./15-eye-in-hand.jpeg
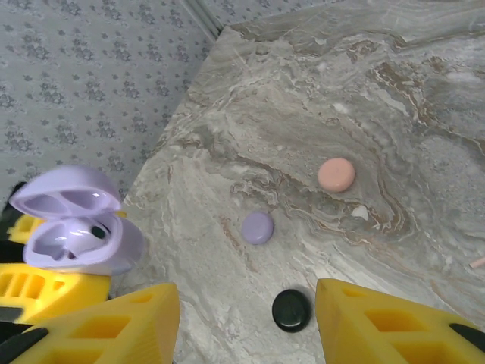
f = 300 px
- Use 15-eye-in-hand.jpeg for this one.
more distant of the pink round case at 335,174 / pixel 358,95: Pixel 358,95.
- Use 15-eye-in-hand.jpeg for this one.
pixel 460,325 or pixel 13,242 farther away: Pixel 13,242.
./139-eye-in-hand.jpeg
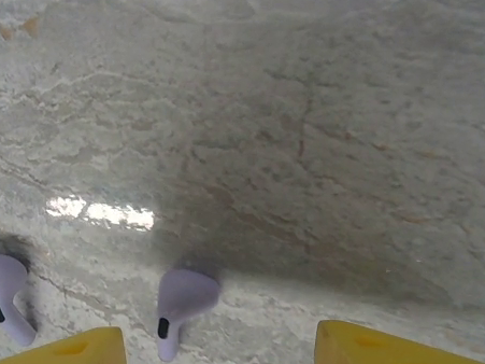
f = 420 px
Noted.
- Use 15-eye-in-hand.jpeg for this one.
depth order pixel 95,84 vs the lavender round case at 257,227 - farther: Pixel 95,84.
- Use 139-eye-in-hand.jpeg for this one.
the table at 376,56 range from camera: 9.7 cm.
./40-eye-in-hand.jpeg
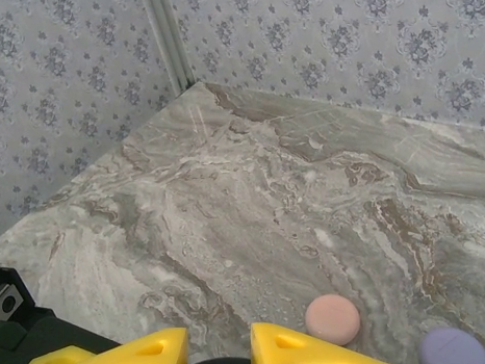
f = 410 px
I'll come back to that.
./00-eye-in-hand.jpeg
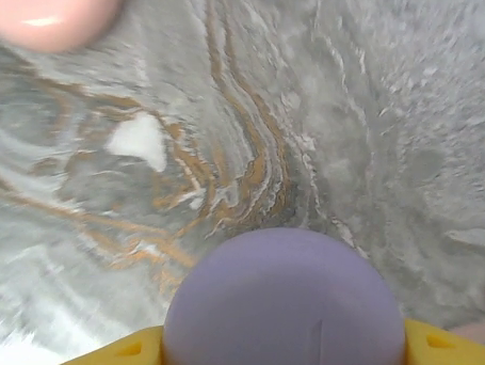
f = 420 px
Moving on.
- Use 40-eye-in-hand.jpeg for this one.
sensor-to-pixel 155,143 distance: 70.7 cm.
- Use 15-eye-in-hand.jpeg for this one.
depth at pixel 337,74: 50.2 cm.
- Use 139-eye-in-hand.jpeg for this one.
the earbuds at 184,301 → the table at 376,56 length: 7.7 cm.
